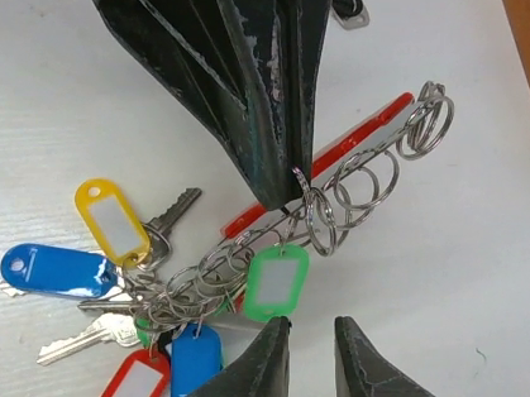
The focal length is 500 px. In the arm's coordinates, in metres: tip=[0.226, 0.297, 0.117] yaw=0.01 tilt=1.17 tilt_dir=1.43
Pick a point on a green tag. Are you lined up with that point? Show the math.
Green tag: pixel (277, 271)
Where the gripper would land if lowered straight down: (241, 354)
Error right in the picture ~ -0.005 m, ignoring height (the point only appears right of the landing spot because of the viewpoint)
Error up in the picture ~ 0.022 m
Picture right, in the arm's axes = (cos(yaw), sin(yaw)) = (cos(0.01), sin(0.01)) = (1.000, 0.010)
Picture up, in the arm's axes = (-sin(yaw), cos(yaw)) = (-0.010, 1.000)
Move = error right * picture right + error up * picture up = -0.005 * (1.000, 0.010) + 0.022 * (-0.010, 1.000) = (-0.005, 0.022) m
Goal = tip + move = (0.226, 0.297) + (-0.005, 0.022) = (0.221, 0.319) m
Distance to move = sqrt((-0.005)**2 + 0.022**2) = 0.023 m
Lined up (within 0.02 m)? 0.023 >= 0.02, so no
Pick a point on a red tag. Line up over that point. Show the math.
Red tag: pixel (139, 382)
Where the gripper would land if lowered straight down: (241, 354)
Error right in the picture ~ -0.047 m
Error up in the picture ~ -0.015 m
Picture right, in the arm's axes = (cos(yaw), sin(yaw)) = (cos(0.01), sin(0.01)) = (1.000, 0.010)
Picture up, in the arm's axes = (-sin(yaw), cos(yaw)) = (-0.010, 1.000)
Move = error right * picture right + error up * picture up = -0.047 * (1.000, 0.010) + (-0.015) * (-0.010, 1.000) = (-0.047, -0.015) m
Goal = tip + move = (0.226, 0.297) + (-0.047, -0.015) = (0.179, 0.282) m
Distance to move = sqrt((-0.047)**2 + (-0.015)**2) = 0.049 m
Lined up before the move (within 0.02 m)? 0.049 >= 0.02, so no
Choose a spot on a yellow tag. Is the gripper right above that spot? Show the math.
Yellow tag: pixel (106, 211)
Where the gripper would land if lowered straight down: (241, 354)
Error right in the picture ~ -0.069 m
Error up in the picture ~ 0.066 m
Picture right, in the arm's axes = (cos(yaw), sin(yaw)) = (cos(0.01), sin(0.01)) = (1.000, 0.010)
Picture up, in the arm's axes = (-sin(yaw), cos(yaw)) = (-0.010, 1.000)
Move = error right * picture right + error up * picture up = -0.069 * (1.000, 0.010) + 0.066 * (-0.010, 1.000) = (-0.070, 0.065) m
Goal = tip + move = (0.226, 0.297) + (-0.070, 0.065) = (0.156, 0.362) m
Distance to move = sqrt((-0.070)**2 + 0.065**2) = 0.096 m
Lined up (within 0.02 m)? 0.096 >= 0.02, so no
